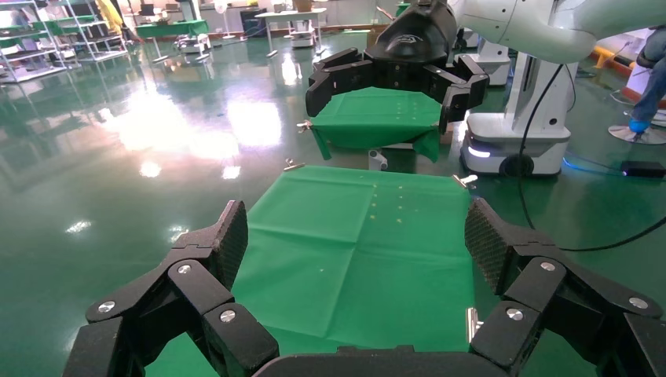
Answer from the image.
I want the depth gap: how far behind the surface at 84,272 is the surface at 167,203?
0.48 meters
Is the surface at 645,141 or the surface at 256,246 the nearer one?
the surface at 256,246
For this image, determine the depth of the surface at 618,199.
1.71 meters
